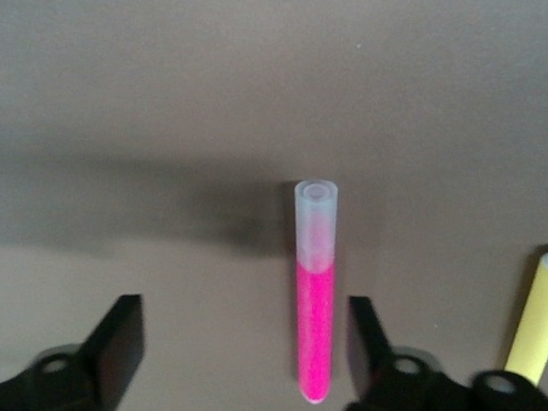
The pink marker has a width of 1.5 cm.
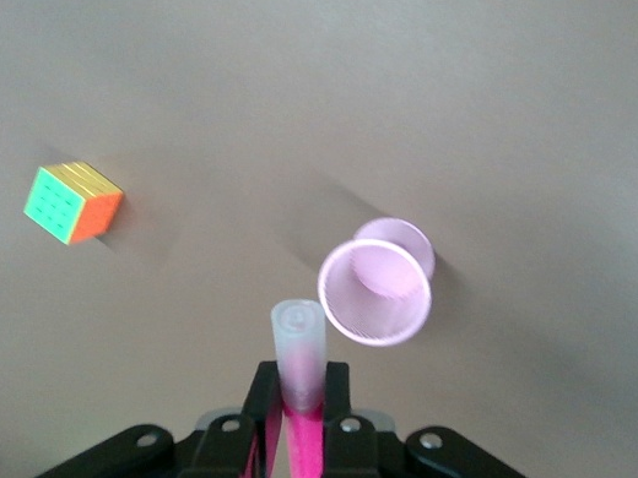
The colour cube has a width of 8.9 cm.
